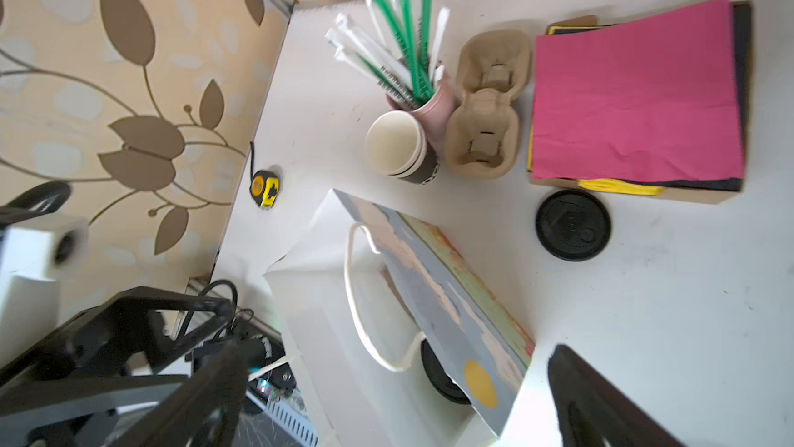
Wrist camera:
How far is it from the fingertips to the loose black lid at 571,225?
37.5 centimetres

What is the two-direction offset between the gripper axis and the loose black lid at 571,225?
22.7 centimetres right and 13.1 centimetres down

